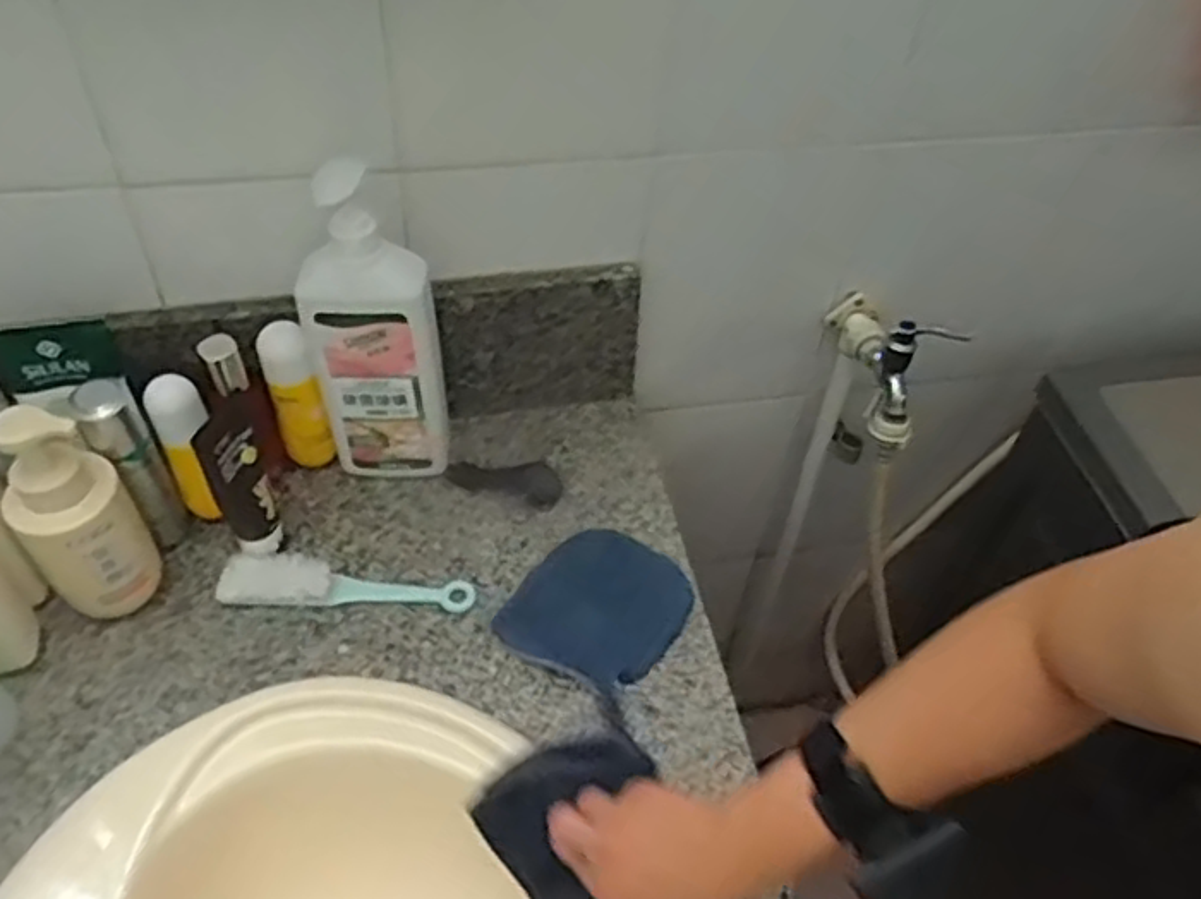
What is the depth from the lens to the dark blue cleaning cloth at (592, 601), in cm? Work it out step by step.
Edges: (649, 545), (550, 668)
Real span across the view: about 13.0 cm
Span in pixels = sqrt((649 - 550)^2 + (668 - 545)^2) = 158 px
Focal length: about 950 px
Distance = focal length * real span / span in pixels = 950 * 13.0 / 158 = 78.2 cm
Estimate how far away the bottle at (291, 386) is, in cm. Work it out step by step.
Edges: (273, 321), (317, 468)
Real span across the view: about 12.9 cm
Span in pixels = sqrt((317 - 273)^2 + (468 - 321)^2) = 153 px
Distance = focal length * real span / span in pixels = 950 * 12.9 / 153 = 80.1 cm
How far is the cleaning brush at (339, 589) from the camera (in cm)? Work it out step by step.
Edges: (217, 581), (475, 589)
Real span across the view: about 21.2 cm
Span in pixels = sqrt((475 - 217)^2 + (589 - 581)^2) = 258 px
Distance = focal length * real span / span in pixels = 950 * 21.2 / 258 = 78.1 cm
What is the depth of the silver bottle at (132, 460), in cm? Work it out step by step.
Edges: (86, 382), (176, 546)
Real span across the view: about 14.7 cm
Span in pixels = sqrt((176 - 86)^2 + (546 - 382)^2) = 187 px
Distance = focal length * real span / span in pixels = 950 * 14.7 / 187 = 74.7 cm
